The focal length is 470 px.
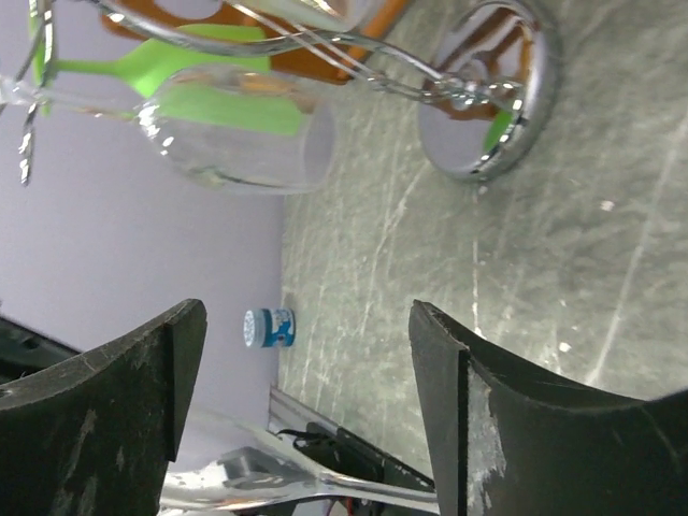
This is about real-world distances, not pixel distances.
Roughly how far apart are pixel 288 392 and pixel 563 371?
542mm

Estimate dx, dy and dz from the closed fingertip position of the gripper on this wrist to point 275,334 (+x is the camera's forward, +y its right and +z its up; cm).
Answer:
(59.7, -9.9, -10.5)

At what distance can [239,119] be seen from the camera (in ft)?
0.757

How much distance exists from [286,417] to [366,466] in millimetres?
286

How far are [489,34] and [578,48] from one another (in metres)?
0.073

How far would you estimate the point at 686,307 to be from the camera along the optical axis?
0.248 m

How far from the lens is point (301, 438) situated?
0.650m

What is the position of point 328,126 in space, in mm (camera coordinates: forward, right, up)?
(246, -9, 70)

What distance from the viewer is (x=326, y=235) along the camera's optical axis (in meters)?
0.671

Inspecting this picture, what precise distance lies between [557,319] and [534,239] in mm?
59

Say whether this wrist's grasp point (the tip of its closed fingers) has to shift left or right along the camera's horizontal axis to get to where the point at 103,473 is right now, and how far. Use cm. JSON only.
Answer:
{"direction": "left", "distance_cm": 3.1}

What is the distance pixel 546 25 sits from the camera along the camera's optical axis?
0.328 m

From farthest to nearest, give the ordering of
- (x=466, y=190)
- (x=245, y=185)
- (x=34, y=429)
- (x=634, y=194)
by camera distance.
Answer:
(x=466, y=190) > (x=634, y=194) > (x=245, y=185) > (x=34, y=429)

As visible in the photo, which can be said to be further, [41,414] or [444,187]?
[444,187]

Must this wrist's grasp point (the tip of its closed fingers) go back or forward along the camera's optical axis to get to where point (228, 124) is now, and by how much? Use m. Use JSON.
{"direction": "forward", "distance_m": 0.080}

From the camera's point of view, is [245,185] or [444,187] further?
[444,187]

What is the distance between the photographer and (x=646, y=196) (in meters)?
0.270

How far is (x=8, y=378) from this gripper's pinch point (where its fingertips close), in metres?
0.214

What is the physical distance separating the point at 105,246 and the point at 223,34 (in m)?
0.505

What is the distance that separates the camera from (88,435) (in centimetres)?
7.6

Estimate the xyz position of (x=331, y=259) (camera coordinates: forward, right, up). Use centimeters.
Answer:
(65.0, -1.8, -0.2)

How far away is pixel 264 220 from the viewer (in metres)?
0.855

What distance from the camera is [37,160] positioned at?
2.311 ft

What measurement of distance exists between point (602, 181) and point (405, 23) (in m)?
0.315

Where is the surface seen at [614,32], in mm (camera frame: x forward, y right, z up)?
(293, 168, 140)

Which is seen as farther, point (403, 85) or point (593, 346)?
point (403, 85)

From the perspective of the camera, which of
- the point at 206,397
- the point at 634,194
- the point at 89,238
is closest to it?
the point at 634,194
